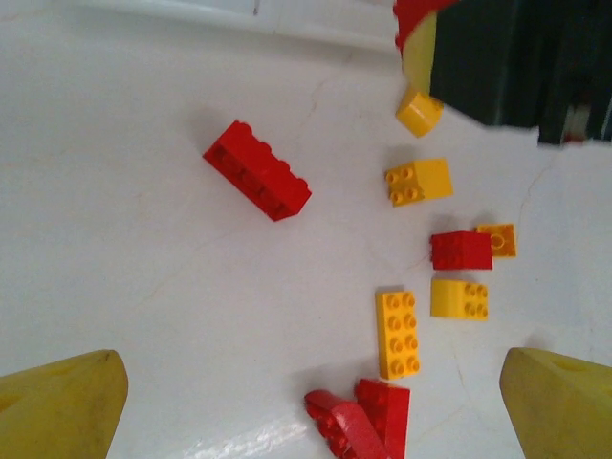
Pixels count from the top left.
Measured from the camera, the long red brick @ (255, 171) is 22 centimeters away.
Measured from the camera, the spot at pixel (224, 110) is 25 centimeters away.
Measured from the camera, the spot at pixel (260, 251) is 25 centimeters away.
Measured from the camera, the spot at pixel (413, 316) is 29 centimeters away.
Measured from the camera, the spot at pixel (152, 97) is 22 centimeters away.
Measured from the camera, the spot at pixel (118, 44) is 22 centimeters away.
